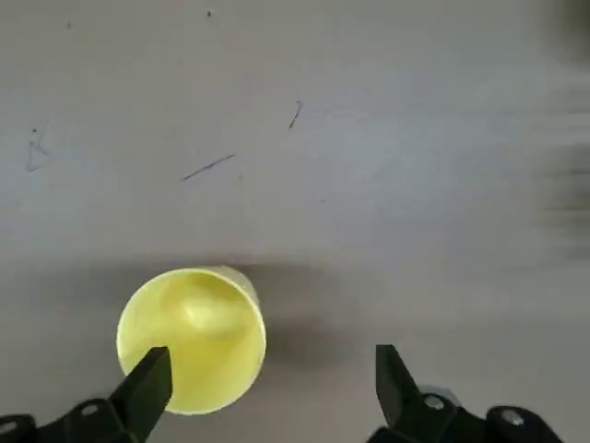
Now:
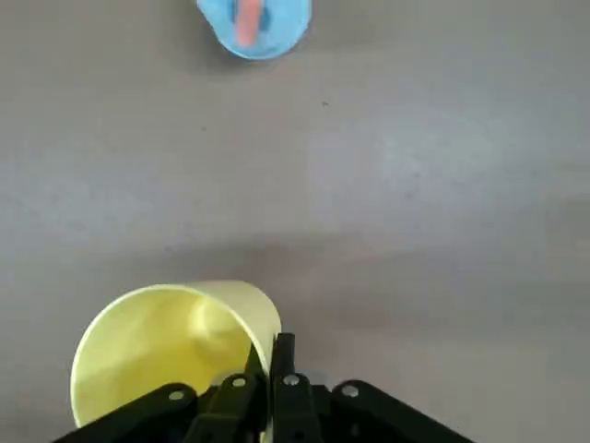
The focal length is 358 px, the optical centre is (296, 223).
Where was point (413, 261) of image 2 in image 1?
[284, 197]
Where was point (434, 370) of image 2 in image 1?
[297, 320]
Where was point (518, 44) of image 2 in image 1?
out of view
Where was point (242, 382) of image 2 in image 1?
on the gripper
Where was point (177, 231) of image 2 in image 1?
[18, 139]
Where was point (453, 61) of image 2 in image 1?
out of view
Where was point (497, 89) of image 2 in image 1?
[385, 23]
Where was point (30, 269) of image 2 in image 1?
out of view
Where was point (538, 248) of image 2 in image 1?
[414, 194]
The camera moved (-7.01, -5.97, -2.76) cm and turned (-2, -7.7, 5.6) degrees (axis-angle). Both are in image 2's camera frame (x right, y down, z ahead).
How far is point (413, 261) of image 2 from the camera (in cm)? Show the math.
In image 1: (284, 197)
Lens distortion: small
With the camera's turn undone = (284, 197) rotated by (2, 7.7, -5.6) degrees = (329, 183)
Parallax in x = 329 - 413 = -84 px
Pixels from centre = 329 - 296 = 33 px
Depth = (focal length · move right - pixels from centre · move ahead) / parallax = (358 · (-7.01) - 33 · (-2.76)) / (-84) = (-2509.58 - (-91.08)) / (-84) = -2418.5 / (-84) = 28.8 cm
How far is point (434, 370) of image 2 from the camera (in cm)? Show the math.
In image 1: (297, 320)
Lens distortion: small
With the camera's turn undone = (297, 320) rotated by (2, 7.7, -5.6) degrees = (354, 305)
Parallax in x = 354 - 434 = -80 px
Pixels from centre = 354 - 296 = 58 px
Depth = (focal length · move right - pixels from centre · move ahead) / parallax = (358 · (-7.01) - 58 · (-2.76)) / (-80) = (-2509.58 - (-160.08)) / (-80) = -2349.5 / (-80) = 29.4 cm
